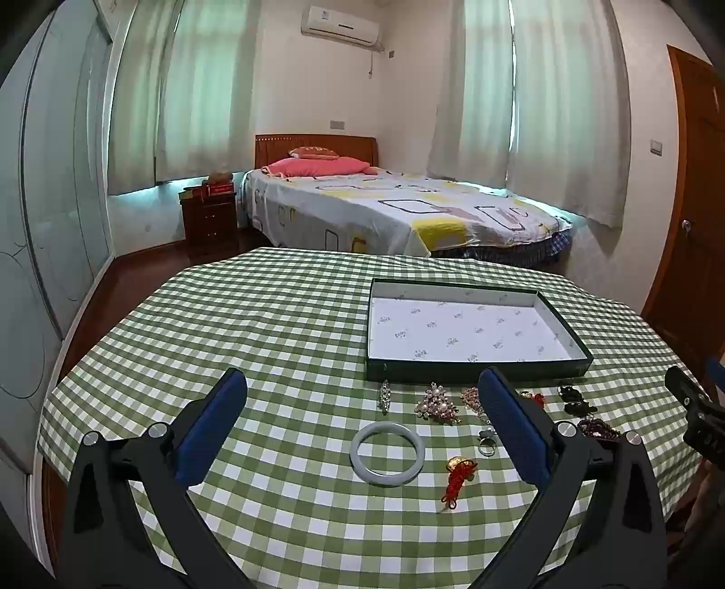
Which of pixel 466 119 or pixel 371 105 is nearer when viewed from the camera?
pixel 466 119

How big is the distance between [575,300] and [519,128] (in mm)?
1600

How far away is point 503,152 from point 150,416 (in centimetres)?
223.3

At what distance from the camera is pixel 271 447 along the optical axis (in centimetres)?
22.5

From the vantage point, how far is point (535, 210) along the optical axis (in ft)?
4.704

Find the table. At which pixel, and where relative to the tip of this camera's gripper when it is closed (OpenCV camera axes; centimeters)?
(272, 325), offset (-13.6, 1.6, 27.1)

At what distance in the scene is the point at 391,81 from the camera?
7.766 feet

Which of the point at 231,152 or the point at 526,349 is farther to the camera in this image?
the point at 231,152

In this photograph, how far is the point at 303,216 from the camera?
121.7 cm

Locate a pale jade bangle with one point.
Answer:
(387, 452)

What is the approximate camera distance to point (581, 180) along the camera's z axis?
1227mm

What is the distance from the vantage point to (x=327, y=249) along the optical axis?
109.2 cm

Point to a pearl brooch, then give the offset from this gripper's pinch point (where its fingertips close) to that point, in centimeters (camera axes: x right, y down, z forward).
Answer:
(436,403), offset (7.7, 8.1, 13.9)

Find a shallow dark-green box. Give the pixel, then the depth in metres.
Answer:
(475, 362), 0.292 metres

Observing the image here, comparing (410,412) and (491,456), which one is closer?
(491,456)

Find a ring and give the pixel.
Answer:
(487, 441)

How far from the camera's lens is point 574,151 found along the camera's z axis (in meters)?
1.189

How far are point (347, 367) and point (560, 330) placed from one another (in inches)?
14.09

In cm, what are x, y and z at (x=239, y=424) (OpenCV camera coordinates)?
(-12.6, 13.5, 24.2)

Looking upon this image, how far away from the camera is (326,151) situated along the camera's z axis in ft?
7.207

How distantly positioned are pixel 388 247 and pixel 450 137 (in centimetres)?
174.4

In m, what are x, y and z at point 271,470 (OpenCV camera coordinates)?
(-0.081, 0.159, 0.202)

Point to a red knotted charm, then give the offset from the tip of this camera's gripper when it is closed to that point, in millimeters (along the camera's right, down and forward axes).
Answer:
(458, 476), offset (84, 127, 66)
